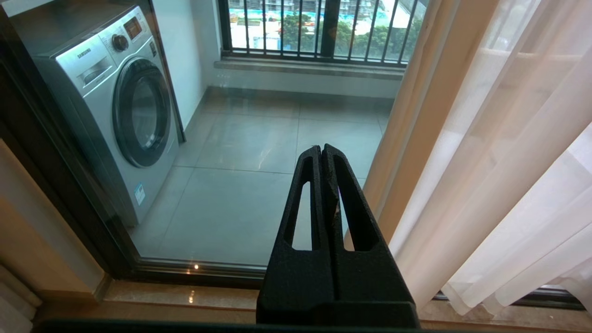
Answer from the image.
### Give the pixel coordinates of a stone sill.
(185, 296)

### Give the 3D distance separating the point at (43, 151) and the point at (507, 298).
62.4 inches

